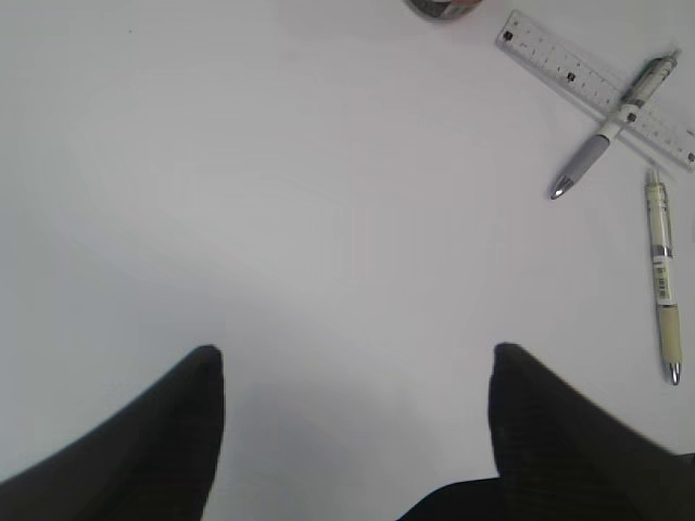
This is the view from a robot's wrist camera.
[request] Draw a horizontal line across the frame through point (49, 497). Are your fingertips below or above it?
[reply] The fingertips appear above point (49, 497) in the frame.
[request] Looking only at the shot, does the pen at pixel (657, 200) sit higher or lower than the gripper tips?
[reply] In the shot, the pen at pixel (657, 200) appears higher than the gripper tips.
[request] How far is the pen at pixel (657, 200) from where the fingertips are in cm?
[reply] I'd put it at 31.6 cm.
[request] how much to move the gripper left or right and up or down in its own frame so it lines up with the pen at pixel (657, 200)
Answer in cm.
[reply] Move 20.1 cm to the right and 2.9 cm down.
